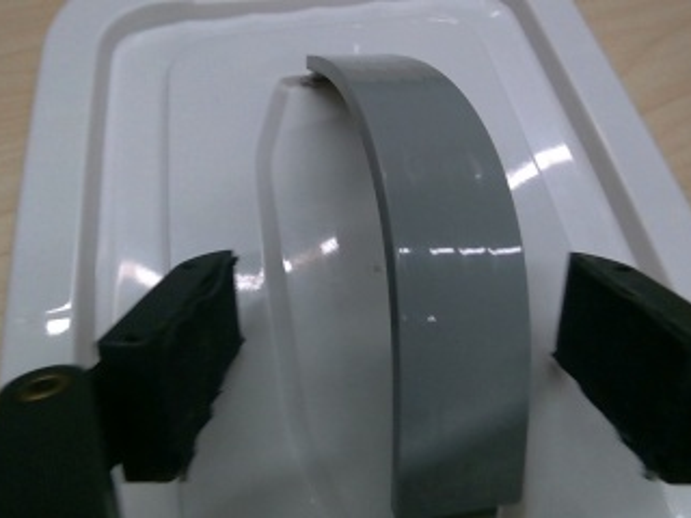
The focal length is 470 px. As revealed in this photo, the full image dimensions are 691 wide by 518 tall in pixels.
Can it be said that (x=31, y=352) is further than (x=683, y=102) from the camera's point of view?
No

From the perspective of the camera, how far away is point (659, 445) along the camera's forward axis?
68 millimetres

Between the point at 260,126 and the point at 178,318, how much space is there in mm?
85

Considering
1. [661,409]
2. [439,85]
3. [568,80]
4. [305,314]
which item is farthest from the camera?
[568,80]

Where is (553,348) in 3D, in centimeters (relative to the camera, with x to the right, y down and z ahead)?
(4.8, 2.1, 10.6)

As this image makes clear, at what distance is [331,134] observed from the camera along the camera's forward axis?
0.453ft

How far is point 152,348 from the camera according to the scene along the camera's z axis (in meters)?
0.064

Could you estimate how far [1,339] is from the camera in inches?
4.57

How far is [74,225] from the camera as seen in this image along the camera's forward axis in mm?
124

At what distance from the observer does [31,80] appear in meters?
0.150

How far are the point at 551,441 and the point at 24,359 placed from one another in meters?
0.123

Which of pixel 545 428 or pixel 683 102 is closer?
pixel 545 428

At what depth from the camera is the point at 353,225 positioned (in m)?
0.127

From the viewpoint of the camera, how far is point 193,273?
8.4cm

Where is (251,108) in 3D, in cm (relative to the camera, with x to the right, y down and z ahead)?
(-2.8, -4.6, 14.3)

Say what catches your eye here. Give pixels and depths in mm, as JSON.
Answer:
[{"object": "grey arched handle", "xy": [450, 314], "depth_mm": 75}, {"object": "white lid", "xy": [171, 130], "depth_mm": 140}]

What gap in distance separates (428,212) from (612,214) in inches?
3.09
